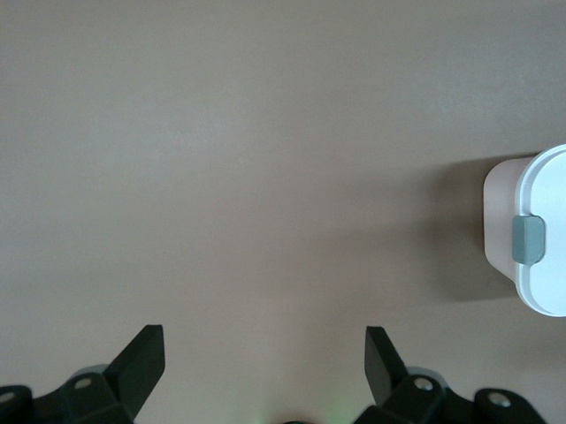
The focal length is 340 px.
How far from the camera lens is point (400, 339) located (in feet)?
2.078

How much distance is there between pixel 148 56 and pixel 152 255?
339mm

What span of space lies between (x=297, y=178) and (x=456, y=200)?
0.277 m

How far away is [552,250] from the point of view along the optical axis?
0.448 metres

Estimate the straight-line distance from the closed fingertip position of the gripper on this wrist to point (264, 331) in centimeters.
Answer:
49.8

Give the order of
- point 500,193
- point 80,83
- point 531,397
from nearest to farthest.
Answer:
point 500,193, point 80,83, point 531,397

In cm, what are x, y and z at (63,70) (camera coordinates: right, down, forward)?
(-37.2, -24.4, 56.8)

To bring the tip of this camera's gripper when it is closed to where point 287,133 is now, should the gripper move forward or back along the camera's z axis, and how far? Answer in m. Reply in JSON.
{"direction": "forward", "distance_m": 0.413}

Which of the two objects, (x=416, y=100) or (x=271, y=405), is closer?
(x=416, y=100)

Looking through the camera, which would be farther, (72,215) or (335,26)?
(72,215)

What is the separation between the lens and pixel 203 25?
0.552 meters

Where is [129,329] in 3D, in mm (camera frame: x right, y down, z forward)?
(-294, 215, 641)

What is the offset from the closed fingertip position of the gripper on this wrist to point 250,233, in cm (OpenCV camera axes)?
(-5.2, -3.1, 44.2)

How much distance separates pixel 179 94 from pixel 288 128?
190 mm

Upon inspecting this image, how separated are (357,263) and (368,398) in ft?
0.894

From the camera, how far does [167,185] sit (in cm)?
59.5

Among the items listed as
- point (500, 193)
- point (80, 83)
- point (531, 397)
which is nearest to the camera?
point (500, 193)

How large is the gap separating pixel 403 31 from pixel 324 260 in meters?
0.400

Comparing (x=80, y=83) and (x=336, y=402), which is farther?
(x=336, y=402)

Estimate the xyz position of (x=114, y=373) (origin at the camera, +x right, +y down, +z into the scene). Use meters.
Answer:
(-0.059, 0.054, 0.116)

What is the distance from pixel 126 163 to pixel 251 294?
1.047 ft

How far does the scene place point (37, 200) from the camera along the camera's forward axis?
1.981 ft

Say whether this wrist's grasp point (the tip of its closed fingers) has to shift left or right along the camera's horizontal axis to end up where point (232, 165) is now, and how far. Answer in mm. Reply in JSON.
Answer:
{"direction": "left", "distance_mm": 82}

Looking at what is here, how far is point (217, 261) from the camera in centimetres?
61.6

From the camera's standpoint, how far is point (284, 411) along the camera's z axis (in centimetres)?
66.5

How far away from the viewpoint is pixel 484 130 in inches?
22.40

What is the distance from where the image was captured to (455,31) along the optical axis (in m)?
0.546
